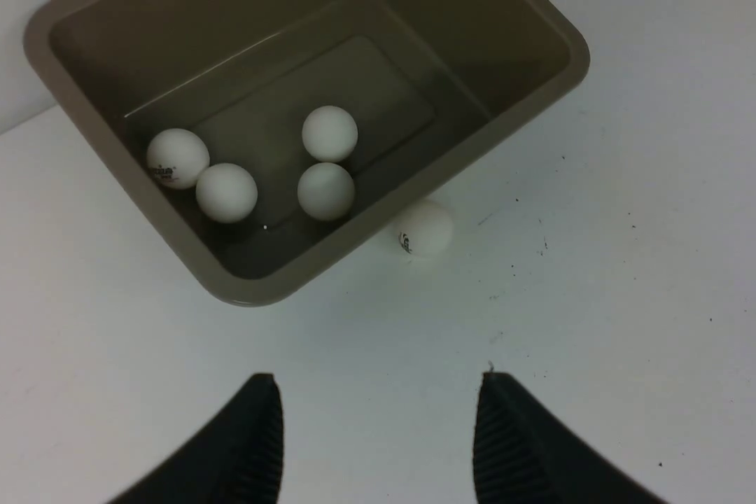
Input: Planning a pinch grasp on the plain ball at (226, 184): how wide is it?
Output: ~4.0 centimetres
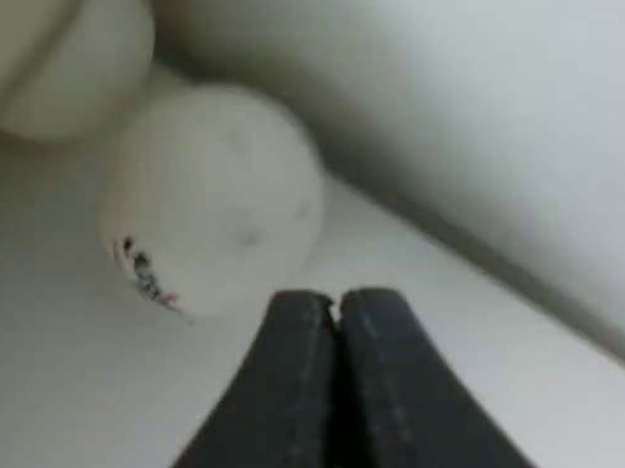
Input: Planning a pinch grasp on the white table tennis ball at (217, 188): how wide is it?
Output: ~4.2 centimetres
